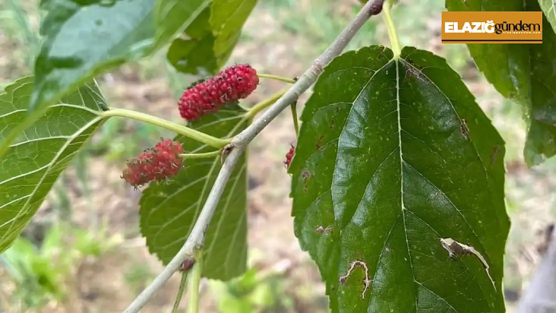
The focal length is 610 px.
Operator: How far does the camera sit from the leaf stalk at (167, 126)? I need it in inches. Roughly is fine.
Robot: 6
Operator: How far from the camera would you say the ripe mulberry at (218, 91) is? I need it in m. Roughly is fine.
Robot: 0.18
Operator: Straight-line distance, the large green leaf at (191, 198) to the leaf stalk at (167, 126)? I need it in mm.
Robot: 55
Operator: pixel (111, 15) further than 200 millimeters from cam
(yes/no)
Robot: No.
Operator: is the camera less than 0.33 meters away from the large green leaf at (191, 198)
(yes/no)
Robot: Yes.
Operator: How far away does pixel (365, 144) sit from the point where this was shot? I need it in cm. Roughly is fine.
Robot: 15
